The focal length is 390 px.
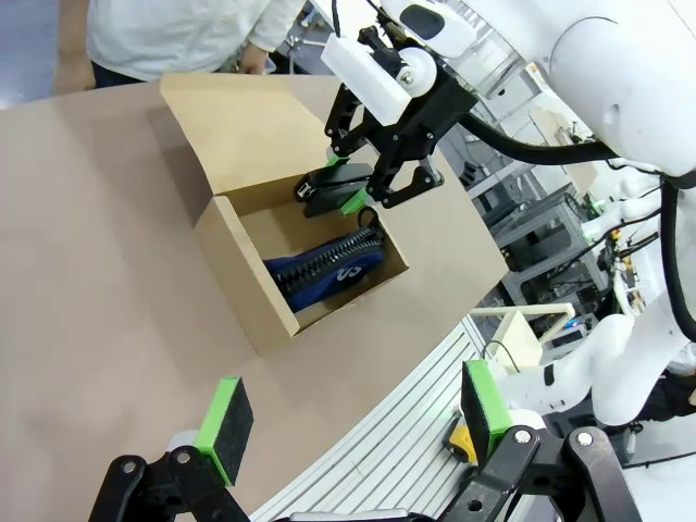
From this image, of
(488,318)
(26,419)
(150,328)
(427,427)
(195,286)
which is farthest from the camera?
(488,318)

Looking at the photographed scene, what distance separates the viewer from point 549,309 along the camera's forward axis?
1273 mm

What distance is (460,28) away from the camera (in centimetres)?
24.7

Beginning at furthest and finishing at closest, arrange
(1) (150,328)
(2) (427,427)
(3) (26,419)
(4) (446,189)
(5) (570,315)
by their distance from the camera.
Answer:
1. (5) (570,315)
2. (4) (446,189)
3. (2) (427,427)
4. (1) (150,328)
5. (3) (26,419)

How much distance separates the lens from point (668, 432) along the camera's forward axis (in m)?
2.023

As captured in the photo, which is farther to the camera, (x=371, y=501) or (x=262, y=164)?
(x=371, y=501)

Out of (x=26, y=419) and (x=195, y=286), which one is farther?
(x=195, y=286)

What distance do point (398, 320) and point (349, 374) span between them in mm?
144

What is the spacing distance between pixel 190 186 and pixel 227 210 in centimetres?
12.0

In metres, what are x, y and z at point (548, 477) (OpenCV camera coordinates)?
(0.056, 0.059, 0.090)

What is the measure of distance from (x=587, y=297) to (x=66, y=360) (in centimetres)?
260.9

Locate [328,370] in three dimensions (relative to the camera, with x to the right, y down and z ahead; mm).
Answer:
(-28, 140, 524)

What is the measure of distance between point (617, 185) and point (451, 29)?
3089 millimetres

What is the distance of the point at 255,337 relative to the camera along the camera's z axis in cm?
46.2

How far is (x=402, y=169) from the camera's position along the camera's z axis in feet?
2.704

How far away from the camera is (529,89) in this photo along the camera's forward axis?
3.162 meters

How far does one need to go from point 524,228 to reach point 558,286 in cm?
48.9

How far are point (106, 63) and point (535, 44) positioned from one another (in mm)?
667

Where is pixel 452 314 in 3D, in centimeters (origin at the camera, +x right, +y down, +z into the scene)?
(19.8, 9.1, 73.5)

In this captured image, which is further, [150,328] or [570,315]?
[570,315]

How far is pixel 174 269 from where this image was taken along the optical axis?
17.47 inches

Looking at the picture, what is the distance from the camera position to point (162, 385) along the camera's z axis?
383 mm

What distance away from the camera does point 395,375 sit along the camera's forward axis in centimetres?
59.1
